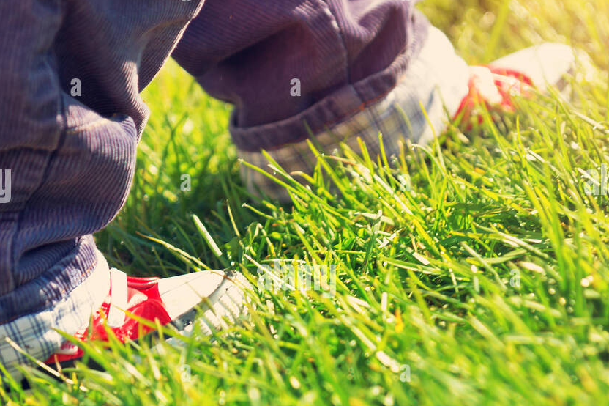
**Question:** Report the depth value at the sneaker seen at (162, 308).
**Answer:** 443 mm.

